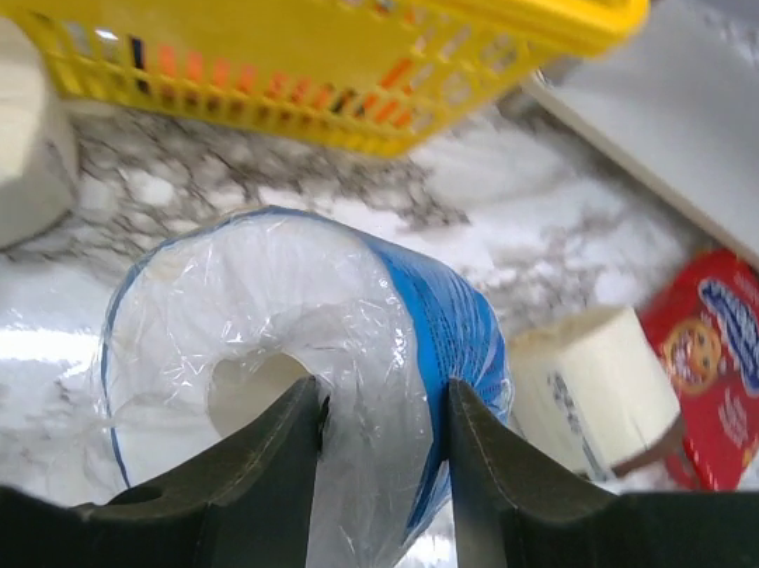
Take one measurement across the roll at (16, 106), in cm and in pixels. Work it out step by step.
True size: about 12.1 cm
Edges: (16, 25), (16, 241)
Apparent size = 241 - 25 = 216 px
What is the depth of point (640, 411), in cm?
39.6
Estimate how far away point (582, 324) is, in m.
0.41
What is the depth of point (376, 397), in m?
0.13
